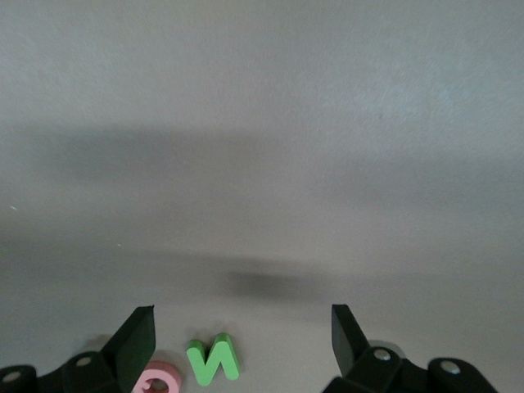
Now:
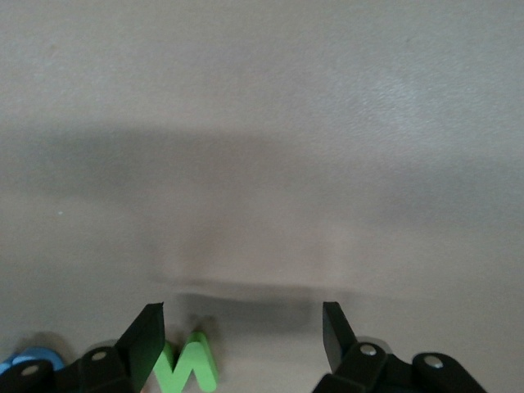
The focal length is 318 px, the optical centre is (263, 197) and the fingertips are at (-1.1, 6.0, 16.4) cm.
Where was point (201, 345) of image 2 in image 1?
[226, 343]
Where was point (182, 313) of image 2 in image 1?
[211, 319]
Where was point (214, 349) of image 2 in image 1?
[236, 346]
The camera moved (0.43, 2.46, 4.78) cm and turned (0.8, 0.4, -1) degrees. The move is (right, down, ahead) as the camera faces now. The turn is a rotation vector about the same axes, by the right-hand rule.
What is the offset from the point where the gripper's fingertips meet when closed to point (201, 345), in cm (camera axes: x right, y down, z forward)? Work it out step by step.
Same point in image 1: (226, 343)
Lens distortion: small
Without the rotation = (226, 343) rotated by (-0.8, -0.4, 1) degrees = (221, 348)
Shift in x = 221 - 201 = 20 px
Pixels from centre = 221 - 263 = -42 px
Depth = (focal length * move right - pixels from centre * move ahead) / shift = (318 * 0.43 - (-42) * 4.78) / 20 = (136.74 - (-200.76)) / 20 = 337.5 / 20 = 16.9 cm
Right of the camera = (x - centre x) * depth / focal length = (201 - 263) * 16.9 / 318 = -3.3 cm
Down from the camera = (y - centre y) * depth / focal length = (345 - 197) * 16.9 / 318 = 7.9 cm
Offset = (right, down, depth) - fingertips = (-3.3, 7.9, 16.9) - (-1.1, 6.0, 16.4) = (-2.2, 1.9, 0.5) cm
Between the fingers? no
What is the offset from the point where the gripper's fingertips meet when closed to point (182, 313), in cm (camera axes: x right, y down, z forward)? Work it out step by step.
Same point in image 1: (211, 319)
Lens distortion: small
Without the rotation = (211, 319) rotated by (-0.8, -0.4, 1) degrees = (206, 323)
Shift in x = 206 - 182 = 24 px
Pixels from centre = 206 - 263 = -57 px
Depth = (focal length * move right - pixels from centre * move ahead) / shift = (318 * 0.43 - (-57) * 4.78) / 24 = (136.74 - (-272.46)) / 24 = 409.2 / 24 = 17.1 cm
Right of the camera = (x - centre x) * depth / focal length = (182 - 263) * 17.1 / 318 = -4.4 cm
Down from the camera = (y - centre y) * depth / focal length = (313 - 197) * 17.1 / 318 = 6.2 cm
Offset = (right, down, depth) - fingertips = (-4.4, 6.2, 17.1) - (-1.1, 6.0, 16.4) = (-3.3, 0.2, 0.7) cm
Between the fingers? maybe
